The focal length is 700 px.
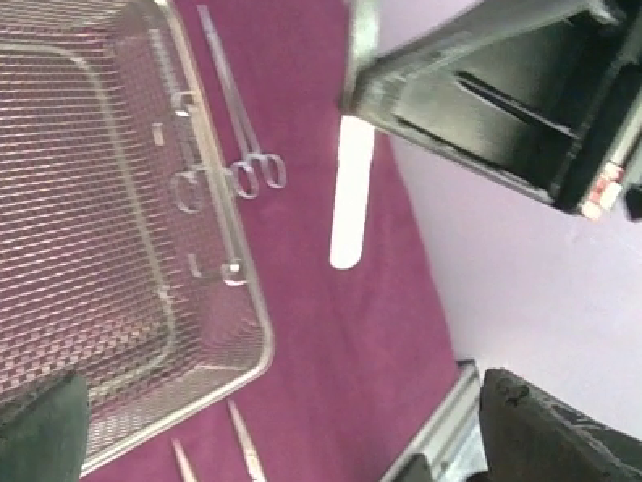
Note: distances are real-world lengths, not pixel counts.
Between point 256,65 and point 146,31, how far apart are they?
0.622 ft

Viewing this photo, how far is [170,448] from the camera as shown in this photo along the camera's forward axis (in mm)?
442

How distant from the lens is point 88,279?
419 millimetres

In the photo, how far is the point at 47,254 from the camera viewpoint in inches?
15.72

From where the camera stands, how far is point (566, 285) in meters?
0.827

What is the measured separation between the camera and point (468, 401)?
871mm

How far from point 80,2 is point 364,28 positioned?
25.8cm

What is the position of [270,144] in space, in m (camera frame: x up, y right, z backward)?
(0.084, -0.046, -0.623)

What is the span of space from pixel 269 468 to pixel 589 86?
0.381 m

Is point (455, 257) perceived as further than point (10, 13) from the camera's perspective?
Yes

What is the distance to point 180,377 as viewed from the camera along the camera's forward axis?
45.6cm

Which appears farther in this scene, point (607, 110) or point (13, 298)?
point (13, 298)

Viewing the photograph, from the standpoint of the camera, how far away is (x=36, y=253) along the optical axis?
0.393 m

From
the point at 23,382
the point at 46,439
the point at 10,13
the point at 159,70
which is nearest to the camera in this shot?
the point at 46,439

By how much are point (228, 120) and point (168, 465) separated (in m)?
0.282

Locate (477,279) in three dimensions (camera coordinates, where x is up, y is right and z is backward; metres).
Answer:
(-0.049, 0.194, -0.875)

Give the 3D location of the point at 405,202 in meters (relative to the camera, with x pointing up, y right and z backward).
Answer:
(0.043, 0.098, -0.834)

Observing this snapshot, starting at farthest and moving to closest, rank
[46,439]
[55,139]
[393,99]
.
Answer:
1. [55,139]
2. [393,99]
3. [46,439]

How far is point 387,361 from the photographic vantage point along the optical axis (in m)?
0.716

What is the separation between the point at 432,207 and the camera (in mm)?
874

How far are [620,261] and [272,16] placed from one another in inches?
18.28

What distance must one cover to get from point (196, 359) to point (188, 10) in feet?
0.921

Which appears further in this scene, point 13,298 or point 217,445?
point 217,445
